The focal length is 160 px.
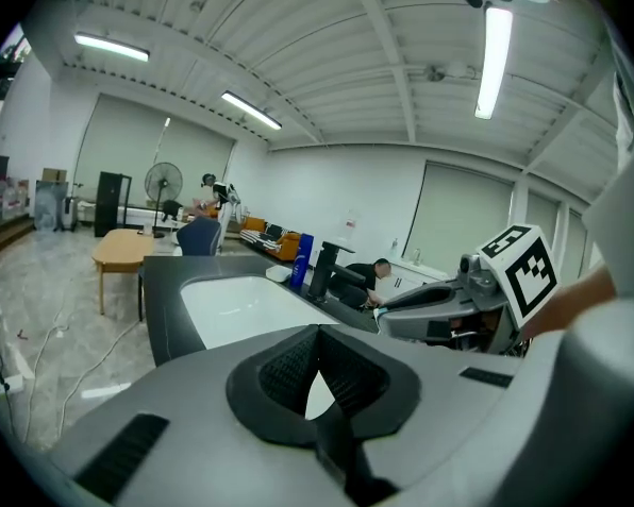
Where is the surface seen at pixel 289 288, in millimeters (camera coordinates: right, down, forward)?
(-90, 118, 528)

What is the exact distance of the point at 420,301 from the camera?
190mm

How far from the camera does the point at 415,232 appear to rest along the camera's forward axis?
2392mm

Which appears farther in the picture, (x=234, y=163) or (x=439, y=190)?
(x=234, y=163)

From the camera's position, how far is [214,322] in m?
0.29

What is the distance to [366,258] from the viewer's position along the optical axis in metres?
2.78

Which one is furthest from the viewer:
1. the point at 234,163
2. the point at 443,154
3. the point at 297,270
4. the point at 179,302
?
the point at 234,163

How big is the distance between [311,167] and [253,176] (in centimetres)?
176.6

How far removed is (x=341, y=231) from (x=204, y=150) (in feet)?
12.15

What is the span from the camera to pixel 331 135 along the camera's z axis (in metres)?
2.86

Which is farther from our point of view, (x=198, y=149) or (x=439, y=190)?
(x=198, y=149)

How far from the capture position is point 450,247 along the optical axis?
2107mm

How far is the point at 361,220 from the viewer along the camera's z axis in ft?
9.25

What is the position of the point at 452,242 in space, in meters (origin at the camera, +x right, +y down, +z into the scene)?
(2.138, -0.147, 2.089)

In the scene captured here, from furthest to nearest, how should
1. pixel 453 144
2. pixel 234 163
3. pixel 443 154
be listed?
pixel 234 163
pixel 443 154
pixel 453 144

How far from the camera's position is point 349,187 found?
2.91 m

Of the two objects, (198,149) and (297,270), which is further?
(198,149)

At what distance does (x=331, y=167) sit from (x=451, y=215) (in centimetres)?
243.3

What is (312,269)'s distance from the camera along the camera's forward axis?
3349mm

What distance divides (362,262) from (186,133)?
4.66 meters

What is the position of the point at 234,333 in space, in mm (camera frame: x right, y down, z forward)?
(-162, 159, 281)

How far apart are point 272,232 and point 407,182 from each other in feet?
10.11

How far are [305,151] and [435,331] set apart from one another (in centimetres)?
417.5
